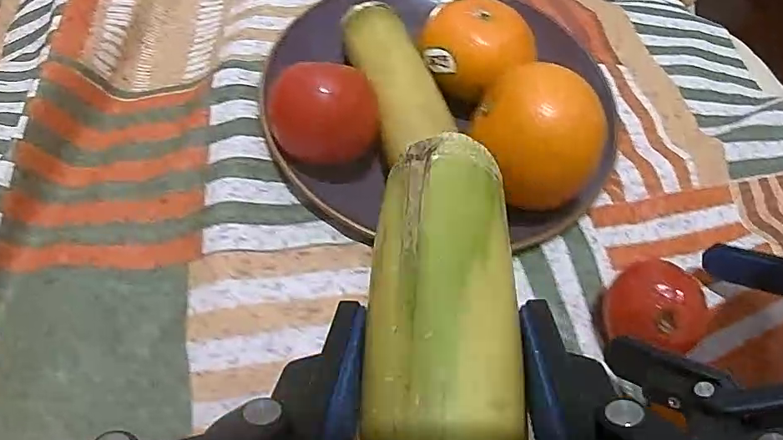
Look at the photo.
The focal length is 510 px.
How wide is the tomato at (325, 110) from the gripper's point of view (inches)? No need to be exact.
2 in

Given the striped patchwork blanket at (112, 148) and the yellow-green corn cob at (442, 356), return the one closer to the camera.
the yellow-green corn cob

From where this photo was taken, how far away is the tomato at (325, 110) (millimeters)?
211 mm

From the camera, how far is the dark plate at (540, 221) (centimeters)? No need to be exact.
24 cm

